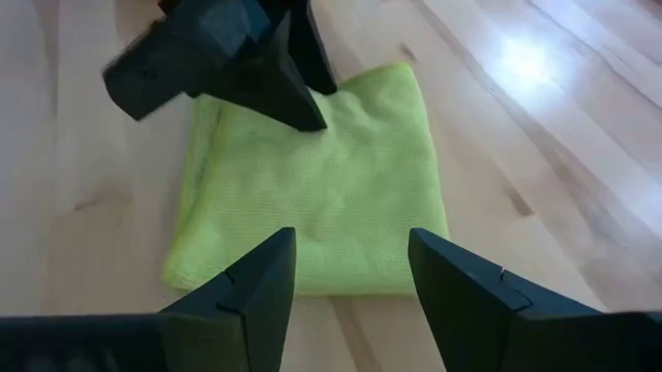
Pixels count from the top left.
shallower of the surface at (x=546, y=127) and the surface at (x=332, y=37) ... the surface at (x=546, y=127)
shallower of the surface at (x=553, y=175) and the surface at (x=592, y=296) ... the surface at (x=592, y=296)
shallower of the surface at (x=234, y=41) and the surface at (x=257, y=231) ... the surface at (x=234, y=41)
